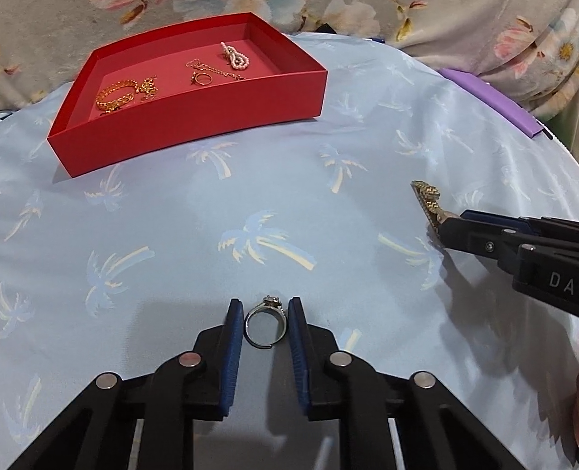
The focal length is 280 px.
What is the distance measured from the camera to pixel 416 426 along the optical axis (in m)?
0.05

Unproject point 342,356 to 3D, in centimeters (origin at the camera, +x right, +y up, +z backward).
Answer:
(1.7, -3.7, -7.8)

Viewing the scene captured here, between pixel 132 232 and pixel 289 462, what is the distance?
15.5 centimetres

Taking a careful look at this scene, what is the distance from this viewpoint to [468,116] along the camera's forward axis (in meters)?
0.33

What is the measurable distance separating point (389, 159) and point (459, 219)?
0.322ft

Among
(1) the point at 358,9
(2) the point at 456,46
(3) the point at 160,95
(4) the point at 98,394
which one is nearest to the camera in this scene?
(4) the point at 98,394

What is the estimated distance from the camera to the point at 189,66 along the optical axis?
30.0 cm

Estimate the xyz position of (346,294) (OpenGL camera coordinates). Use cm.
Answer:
(3.0, -3.1, -14.0)

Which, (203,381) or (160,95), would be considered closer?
(203,381)

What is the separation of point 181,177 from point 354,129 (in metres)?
0.16

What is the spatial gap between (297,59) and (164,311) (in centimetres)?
26.1

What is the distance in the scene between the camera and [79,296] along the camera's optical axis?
0.402 feet

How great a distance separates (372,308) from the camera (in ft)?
0.44

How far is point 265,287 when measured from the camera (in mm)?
139

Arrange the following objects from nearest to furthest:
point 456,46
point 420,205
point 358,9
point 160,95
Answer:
1. point 420,205
2. point 160,95
3. point 358,9
4. point 456,46

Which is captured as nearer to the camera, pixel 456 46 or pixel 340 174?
pixel 340 174

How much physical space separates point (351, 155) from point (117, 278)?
194 mm

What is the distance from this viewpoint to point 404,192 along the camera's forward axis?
0.20 m

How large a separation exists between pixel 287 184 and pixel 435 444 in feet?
0.57

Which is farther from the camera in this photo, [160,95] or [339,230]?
[160,95]

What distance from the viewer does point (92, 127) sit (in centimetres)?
16.2

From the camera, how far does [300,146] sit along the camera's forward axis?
0.22 meters

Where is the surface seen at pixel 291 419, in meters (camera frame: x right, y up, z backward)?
(0.003, -0.077, -0.099)
